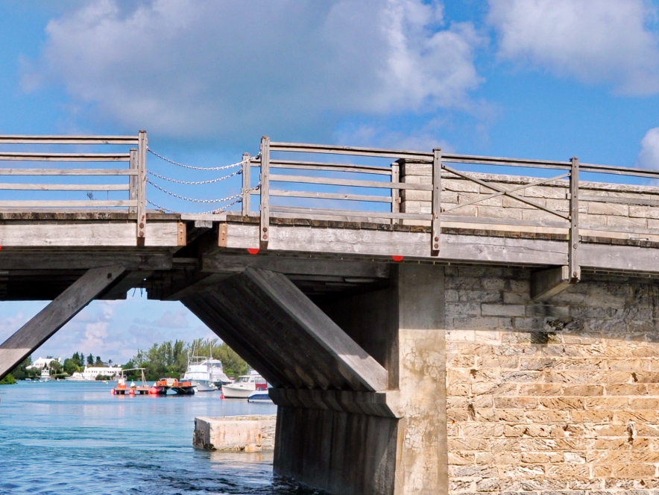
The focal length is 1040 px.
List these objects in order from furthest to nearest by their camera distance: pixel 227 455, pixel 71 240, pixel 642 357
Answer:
1. pixel 227 455
2. pixel 642 357
3. pixel 71 240

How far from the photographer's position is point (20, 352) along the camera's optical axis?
14968 millimetres

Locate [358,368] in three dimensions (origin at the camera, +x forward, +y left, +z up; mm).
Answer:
(15527, -432, -1808)

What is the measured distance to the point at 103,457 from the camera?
94.5 feet

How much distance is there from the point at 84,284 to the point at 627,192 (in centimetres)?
877

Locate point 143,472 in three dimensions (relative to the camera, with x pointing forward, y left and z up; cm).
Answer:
(2433, 441, -532)

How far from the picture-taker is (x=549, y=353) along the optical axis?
16519 mm

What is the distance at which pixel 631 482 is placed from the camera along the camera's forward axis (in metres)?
16.7

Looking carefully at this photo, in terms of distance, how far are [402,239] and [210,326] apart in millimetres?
7054

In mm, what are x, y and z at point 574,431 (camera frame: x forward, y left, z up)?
(16491, -3844, -2895)

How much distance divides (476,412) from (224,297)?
15.1 ft

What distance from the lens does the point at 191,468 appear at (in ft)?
82.2

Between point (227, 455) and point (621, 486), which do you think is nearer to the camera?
point (621, 486)

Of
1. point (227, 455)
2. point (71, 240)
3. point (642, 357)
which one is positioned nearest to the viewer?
point (71, 240)

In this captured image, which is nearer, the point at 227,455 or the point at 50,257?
the point at 50,257

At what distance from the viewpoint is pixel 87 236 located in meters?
14.4

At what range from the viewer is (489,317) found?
1625 cm

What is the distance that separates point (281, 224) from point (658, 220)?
671cm

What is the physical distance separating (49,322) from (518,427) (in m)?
7.29

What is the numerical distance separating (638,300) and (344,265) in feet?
16.7

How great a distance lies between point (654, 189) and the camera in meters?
17.3

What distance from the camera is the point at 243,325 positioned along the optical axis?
1891 centimetres

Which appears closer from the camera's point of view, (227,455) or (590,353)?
(590,353)
